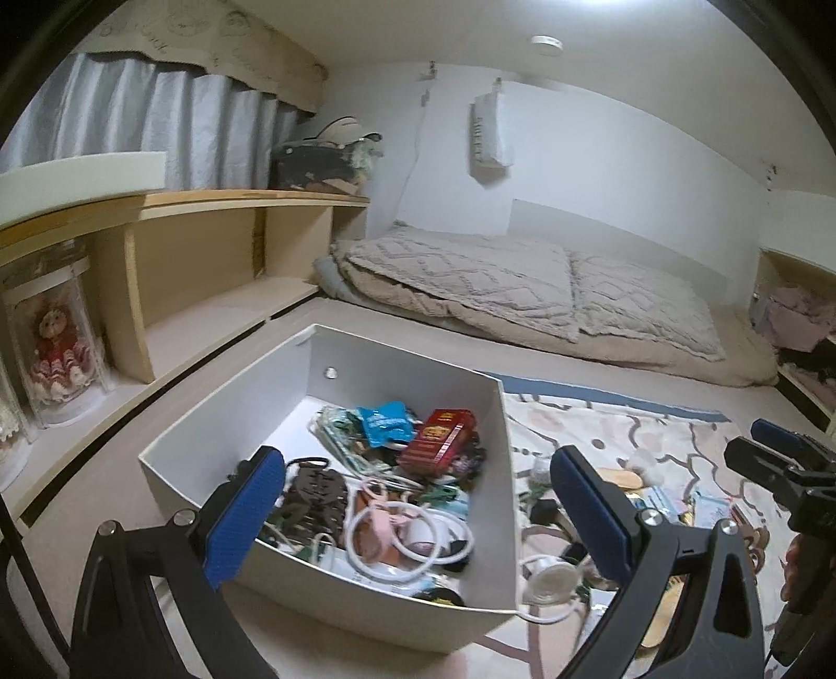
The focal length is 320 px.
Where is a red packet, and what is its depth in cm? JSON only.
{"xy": [442, 442], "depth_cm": 33.5}
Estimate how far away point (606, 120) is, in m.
0.837
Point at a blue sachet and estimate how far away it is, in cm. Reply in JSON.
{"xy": [387, 416], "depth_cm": 39.0}
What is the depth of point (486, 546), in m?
0.236
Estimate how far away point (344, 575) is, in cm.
21.5
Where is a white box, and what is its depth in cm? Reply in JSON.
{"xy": [363, 592], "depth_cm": 13.7}
